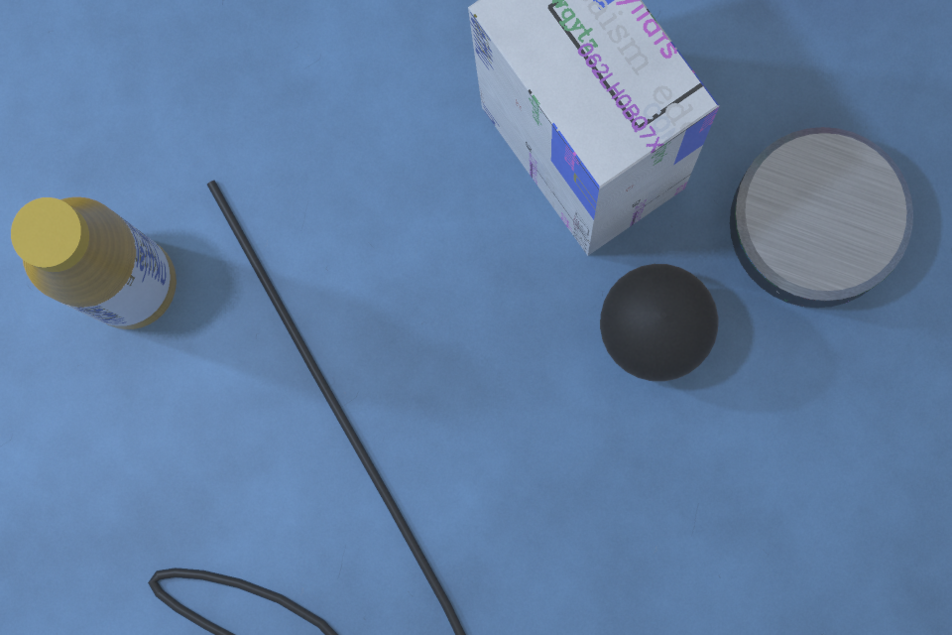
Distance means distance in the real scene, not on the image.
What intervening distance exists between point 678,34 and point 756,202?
4.19 inches

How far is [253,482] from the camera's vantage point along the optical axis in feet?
2.68

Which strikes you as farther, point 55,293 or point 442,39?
point 442,39

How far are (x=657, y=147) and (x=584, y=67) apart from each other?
0.145ft

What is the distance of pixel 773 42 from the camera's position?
32.89 inches

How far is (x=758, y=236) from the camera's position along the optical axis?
78.8 centimetres

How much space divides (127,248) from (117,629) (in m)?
0.20

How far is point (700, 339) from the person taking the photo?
0.77 meters

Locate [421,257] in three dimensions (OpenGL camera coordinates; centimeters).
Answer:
(-2.7, 3.0, -82.8)

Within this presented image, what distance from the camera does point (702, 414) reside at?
32.00 inches

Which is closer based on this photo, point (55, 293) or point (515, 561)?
point (55, 293)

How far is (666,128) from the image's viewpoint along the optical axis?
2.180 feet

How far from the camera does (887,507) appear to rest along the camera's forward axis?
803 mm

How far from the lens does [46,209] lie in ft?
2.27

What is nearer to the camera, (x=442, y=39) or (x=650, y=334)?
(x=650, y=334)

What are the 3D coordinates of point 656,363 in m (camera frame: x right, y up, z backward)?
(0.085, -0.022, -0.770)

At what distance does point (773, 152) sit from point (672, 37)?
89 millimetres
